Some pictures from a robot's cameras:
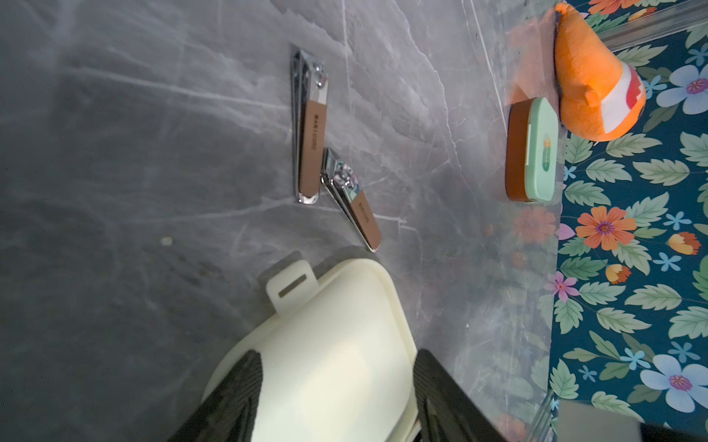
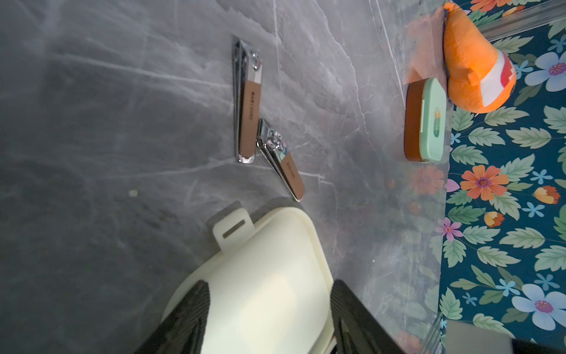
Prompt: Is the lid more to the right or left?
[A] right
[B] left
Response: A

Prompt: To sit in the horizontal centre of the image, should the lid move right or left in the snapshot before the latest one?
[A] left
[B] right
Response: A

